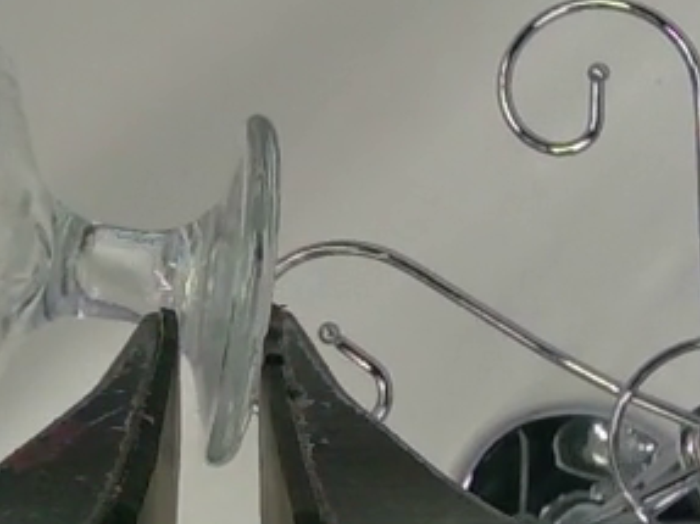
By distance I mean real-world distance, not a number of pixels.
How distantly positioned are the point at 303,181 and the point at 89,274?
1.627 feet

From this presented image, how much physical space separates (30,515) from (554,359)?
1.704 feet

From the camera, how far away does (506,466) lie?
54.4 centimetres

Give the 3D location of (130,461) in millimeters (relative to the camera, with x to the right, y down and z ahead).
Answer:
(-20, 18, 87)

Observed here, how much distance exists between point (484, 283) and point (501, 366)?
52mm

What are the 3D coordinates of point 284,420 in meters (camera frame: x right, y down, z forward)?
(-0.007, 0.016, 0.099)

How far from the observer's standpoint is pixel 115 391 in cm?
10.5

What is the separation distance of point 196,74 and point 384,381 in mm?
254

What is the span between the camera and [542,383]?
0.57 metres

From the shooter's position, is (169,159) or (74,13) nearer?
(169,159)

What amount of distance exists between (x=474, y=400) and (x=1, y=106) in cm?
47.0

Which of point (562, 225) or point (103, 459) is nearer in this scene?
point (103, 459)

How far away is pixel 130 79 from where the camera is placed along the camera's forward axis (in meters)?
0.67

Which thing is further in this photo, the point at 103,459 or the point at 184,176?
the point at 184,176

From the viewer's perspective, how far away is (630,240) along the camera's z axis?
0.60 metres

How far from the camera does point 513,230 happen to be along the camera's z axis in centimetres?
60.5

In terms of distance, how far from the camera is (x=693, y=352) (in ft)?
1.82

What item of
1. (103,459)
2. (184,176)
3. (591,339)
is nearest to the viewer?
(103,459)

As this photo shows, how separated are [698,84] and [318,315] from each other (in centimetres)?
27.9

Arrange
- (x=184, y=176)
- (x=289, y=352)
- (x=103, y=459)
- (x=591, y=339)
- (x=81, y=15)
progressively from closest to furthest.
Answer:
(x=103, y=459) < (x=289, y=352) < (x=591, y=339) < (x=184, y=176) < (x=81, y=15)

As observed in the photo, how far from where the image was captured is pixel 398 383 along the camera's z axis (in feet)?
1.91

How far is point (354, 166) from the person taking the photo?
629 mm

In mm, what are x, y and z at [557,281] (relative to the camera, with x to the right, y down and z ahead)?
(123, 11, 593)
